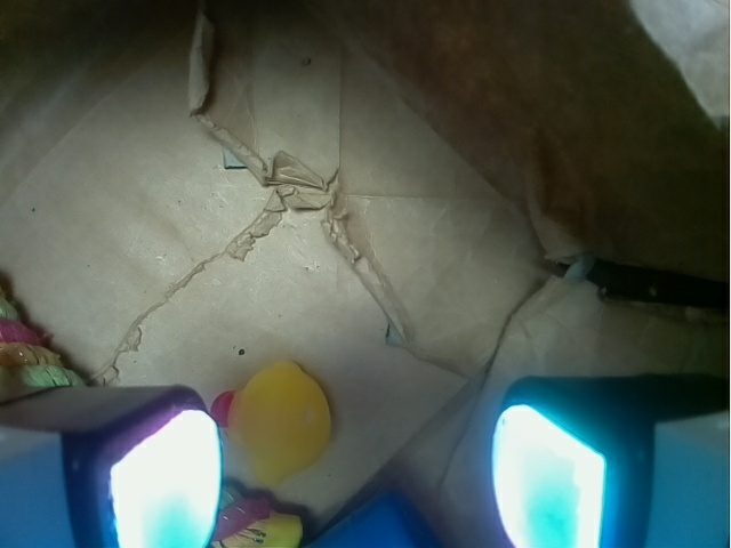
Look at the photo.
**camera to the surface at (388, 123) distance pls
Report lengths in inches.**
4.9

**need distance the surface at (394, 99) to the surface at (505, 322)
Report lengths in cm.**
8.3

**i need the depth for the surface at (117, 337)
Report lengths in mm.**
118

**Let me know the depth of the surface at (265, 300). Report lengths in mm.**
122

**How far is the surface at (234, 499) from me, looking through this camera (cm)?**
11.5

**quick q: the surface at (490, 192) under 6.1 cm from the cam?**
no

